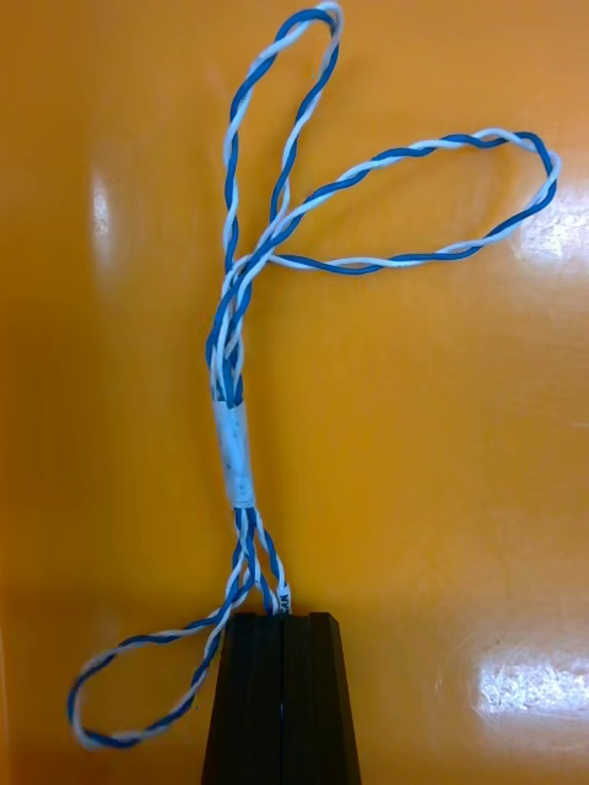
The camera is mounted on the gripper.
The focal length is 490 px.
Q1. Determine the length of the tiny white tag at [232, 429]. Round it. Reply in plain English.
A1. Lengthwise, the tiny white tag at [232, 429] comes in at around 2 centimeters.

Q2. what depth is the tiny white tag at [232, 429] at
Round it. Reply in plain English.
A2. The z-distance from the camera to the tiny white tag at [232, 429] is 10 centimeters.

